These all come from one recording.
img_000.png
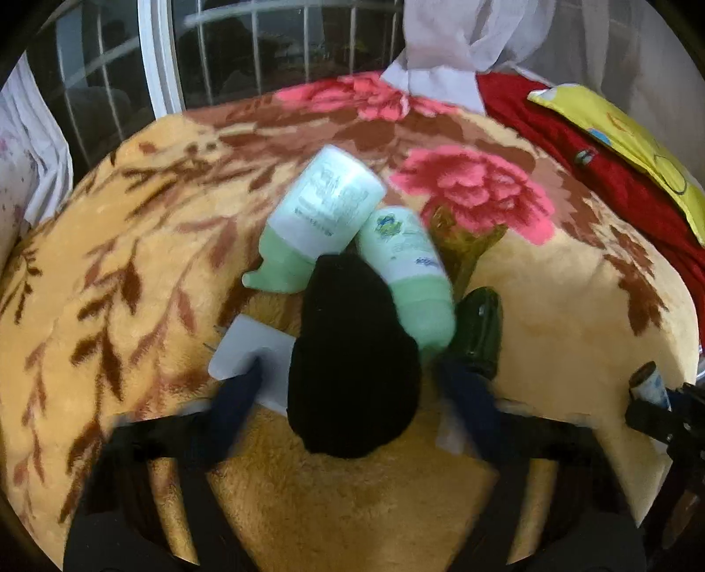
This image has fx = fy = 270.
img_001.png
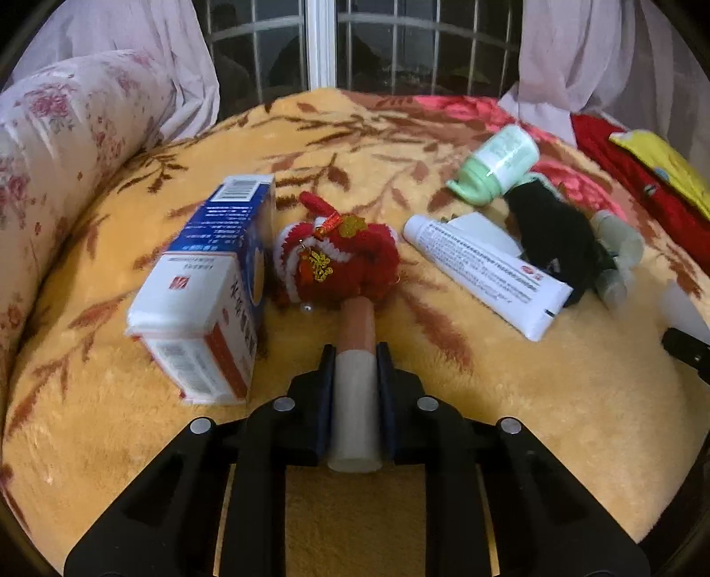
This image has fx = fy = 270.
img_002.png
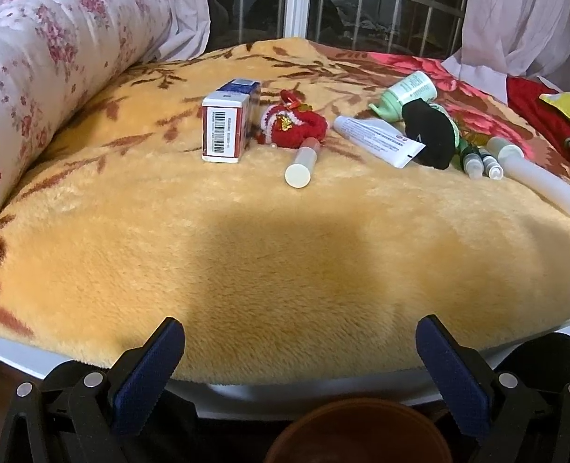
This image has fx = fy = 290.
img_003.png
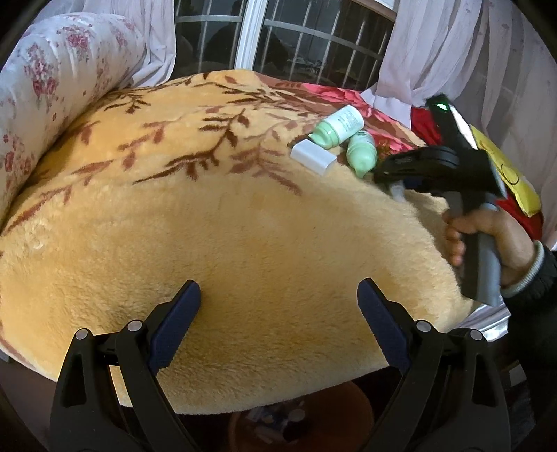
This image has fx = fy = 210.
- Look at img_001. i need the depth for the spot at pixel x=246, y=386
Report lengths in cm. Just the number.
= 9.2
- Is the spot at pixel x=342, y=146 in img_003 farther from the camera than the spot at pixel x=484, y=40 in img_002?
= no
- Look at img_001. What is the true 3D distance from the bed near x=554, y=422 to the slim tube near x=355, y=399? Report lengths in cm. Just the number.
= 8.1
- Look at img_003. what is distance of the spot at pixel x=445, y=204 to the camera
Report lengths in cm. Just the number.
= 26.9
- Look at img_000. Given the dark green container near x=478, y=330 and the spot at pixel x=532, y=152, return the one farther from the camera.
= spot at pixel x=532, y=152
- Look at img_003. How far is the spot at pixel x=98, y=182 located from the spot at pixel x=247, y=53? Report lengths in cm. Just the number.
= 56.6
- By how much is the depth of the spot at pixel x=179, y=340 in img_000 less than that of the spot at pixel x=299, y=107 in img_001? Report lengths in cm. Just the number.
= 26.3
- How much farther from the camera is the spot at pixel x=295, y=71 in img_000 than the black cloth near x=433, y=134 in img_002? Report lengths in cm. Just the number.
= 20.4
